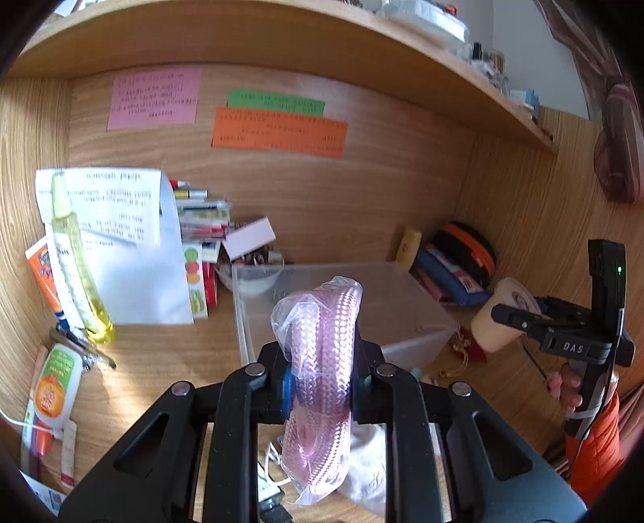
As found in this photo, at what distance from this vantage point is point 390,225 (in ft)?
1.624

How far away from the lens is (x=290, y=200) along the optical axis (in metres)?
0.402

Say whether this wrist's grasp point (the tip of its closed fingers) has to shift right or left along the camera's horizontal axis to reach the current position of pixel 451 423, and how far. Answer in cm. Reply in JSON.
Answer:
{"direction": "right", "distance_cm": 3.8}

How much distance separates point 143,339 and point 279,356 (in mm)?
284

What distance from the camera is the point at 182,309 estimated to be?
29.0cm

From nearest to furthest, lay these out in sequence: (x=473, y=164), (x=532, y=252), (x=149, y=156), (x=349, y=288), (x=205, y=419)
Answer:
(x=205, y=419) → (x=349, y=288) → (x=149, y=156) → (x=532, y=252) → (x=473, y=164)

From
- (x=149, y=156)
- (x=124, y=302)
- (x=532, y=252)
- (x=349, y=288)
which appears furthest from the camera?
(x=532, y=252)

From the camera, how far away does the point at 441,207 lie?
1.684 feet

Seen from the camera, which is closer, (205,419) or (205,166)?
(205,419)

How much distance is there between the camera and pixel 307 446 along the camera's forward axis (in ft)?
0.250

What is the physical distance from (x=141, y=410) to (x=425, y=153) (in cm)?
60.1

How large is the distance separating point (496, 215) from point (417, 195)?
181 mm

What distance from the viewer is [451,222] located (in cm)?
49.6

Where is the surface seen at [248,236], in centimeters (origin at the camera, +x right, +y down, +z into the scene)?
(-10.2, -3.3, 33.1)

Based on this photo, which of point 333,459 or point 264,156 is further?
point 264,156

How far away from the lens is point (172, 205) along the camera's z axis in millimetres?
211

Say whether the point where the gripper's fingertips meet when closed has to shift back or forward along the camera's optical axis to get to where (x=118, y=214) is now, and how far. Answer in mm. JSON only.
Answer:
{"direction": "forward", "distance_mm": 41}

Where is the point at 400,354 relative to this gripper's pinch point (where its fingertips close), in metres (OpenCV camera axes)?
(0.083, 0.065, 0.111)

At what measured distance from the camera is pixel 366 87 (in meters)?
0.330

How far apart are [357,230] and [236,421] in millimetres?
445

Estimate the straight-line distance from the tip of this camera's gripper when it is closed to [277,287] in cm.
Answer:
22.9

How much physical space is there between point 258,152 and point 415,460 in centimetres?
38.8

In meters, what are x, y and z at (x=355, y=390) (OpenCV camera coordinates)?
(0.011, 0.043, 0.073)

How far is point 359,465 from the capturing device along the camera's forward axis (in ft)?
0.483

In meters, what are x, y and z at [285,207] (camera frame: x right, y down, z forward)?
(-0.061, -0.088, 0.406)

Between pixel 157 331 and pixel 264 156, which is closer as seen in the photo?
pixel 157 331

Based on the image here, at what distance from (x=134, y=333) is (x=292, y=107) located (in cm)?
39.7
